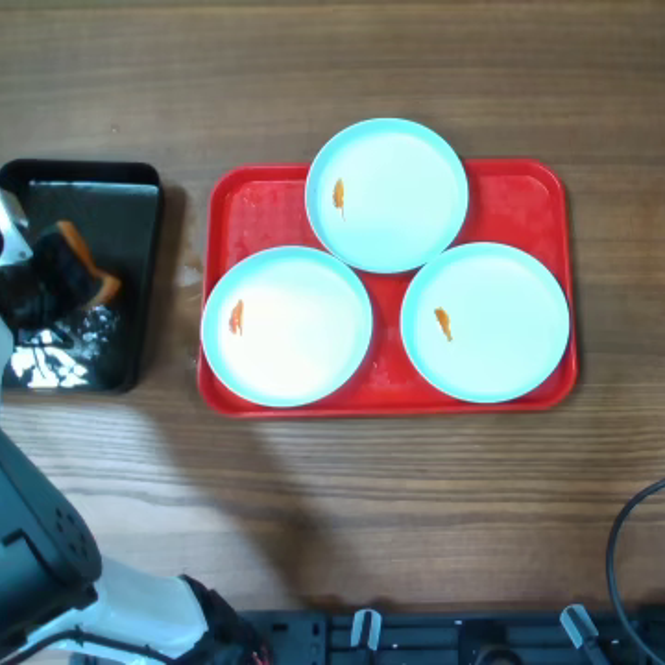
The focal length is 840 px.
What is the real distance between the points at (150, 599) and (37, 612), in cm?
15.6
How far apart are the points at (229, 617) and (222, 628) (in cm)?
1.3
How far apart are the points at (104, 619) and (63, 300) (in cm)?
35.8
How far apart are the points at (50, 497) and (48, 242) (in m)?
0.376
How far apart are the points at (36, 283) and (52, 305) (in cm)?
3.1
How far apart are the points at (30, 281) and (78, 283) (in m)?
0.054
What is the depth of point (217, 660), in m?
0.732
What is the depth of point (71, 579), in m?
0.459
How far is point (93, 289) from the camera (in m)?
0.789
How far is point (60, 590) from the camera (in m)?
0.461
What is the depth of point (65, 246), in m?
0.779
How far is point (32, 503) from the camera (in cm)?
45.0
